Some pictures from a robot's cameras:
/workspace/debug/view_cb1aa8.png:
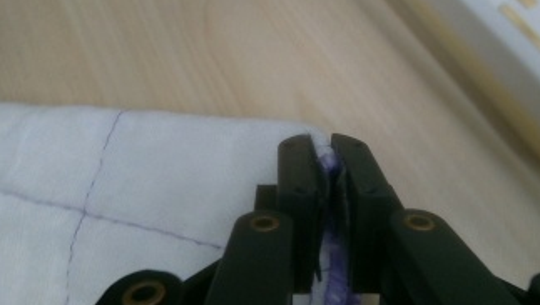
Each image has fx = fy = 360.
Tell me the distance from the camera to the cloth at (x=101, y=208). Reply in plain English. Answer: Relative to the camera, the cloth at (x=101, y=208) sits at a depth of 0.123 meters.
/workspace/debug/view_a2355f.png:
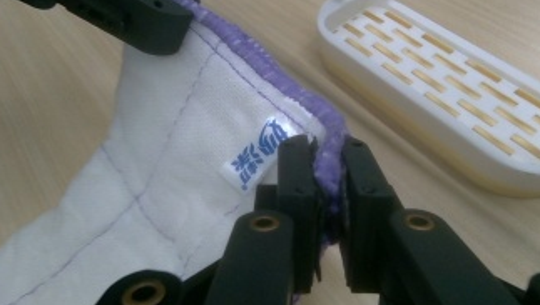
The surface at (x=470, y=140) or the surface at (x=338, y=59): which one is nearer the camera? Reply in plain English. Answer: Out of the surface at (x=470, y=140) and the surface at (x=338, y=59), closest to the camera is the surface at (x=470, y=140).
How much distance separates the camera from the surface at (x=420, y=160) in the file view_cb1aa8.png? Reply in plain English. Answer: In camera coordinates, the surface at (x=420, y=160) in the file view_cb1aa8.png has a depth of 0.123 meters.
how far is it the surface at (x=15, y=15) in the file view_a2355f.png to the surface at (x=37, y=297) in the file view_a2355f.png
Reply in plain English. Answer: The vector from the surface at (x=15, y=15) in the file view_a2355f.png to the surface at (x=37, y=297) in the file view_a2355f.png has a length of 0.260 meters.
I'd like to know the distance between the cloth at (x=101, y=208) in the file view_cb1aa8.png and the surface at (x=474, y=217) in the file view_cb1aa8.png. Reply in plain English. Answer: A string stretched from the cloth at (x=101, y=208) in the file view_cb1aa8.png to the surface at (x=474, y=217) in the file view_cb1aa8.png would measure 0.122 meters.
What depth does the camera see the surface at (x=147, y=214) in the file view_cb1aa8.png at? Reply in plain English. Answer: The range from the camera to the surface at (x=147, y=214) in the file view_cb1aa8.png is 0.118 meters.
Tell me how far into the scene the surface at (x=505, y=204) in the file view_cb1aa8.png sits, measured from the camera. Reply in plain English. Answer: The surface at (x=505, y=204) in the file view_cb1aa8.png lies at roughly 0.114 meters from the camera.
